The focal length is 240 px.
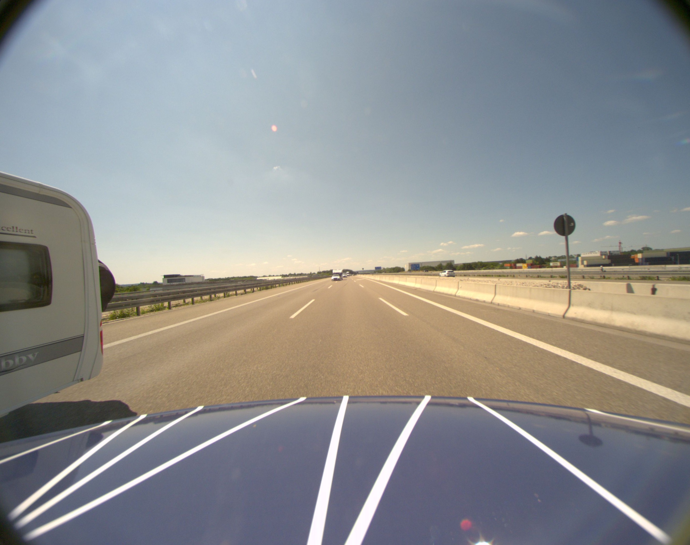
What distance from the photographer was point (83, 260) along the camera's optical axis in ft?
9.11

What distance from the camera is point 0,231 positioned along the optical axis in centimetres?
212

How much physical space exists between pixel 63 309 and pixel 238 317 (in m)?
7.74

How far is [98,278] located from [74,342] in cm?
75

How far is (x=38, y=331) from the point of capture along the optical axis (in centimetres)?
235

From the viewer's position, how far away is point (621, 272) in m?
23.7

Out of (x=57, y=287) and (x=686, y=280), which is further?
(x=686, y=280)

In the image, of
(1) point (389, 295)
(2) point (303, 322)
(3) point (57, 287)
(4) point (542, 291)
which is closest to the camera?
(3) point (57, 287)

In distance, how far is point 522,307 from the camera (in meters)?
8.75

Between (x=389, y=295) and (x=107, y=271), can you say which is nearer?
(x=107, y=271)

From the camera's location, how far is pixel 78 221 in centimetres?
272

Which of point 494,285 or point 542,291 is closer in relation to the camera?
point 542,291

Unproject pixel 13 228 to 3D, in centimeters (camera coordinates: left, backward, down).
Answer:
(303, -221, -42)

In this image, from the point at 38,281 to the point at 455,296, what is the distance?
14972 millimetres

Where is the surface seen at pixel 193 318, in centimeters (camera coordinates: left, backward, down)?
(644, -1020, 183)

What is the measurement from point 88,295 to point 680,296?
40.5ft

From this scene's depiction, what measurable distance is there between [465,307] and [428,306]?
1.53m

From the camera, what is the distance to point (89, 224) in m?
2.83

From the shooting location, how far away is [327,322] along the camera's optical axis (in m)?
8.22

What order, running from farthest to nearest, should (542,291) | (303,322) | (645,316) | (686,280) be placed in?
(686,280) > (542,291) > (303,322) > (645,316)

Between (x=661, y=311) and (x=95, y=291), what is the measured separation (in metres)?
9.62

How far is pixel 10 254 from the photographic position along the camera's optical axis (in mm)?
2190

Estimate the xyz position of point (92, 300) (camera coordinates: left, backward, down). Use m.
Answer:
(2.99, -2.86, 0.30)
